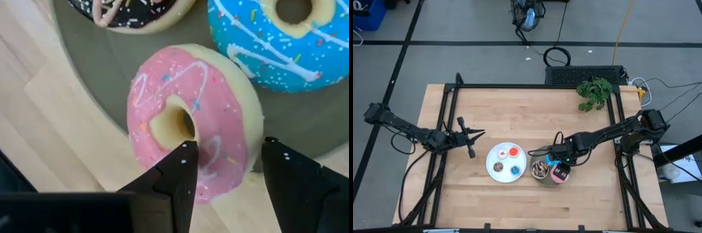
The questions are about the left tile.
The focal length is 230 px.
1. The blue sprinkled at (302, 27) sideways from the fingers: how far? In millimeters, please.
Just about 33 mm to the right.
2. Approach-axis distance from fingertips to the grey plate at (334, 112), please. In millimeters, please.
21 mm forward.
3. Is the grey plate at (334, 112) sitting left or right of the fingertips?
Right, that's it.
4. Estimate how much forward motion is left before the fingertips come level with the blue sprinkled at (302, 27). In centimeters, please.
Roughly 1.5 cm ahead of the tips.
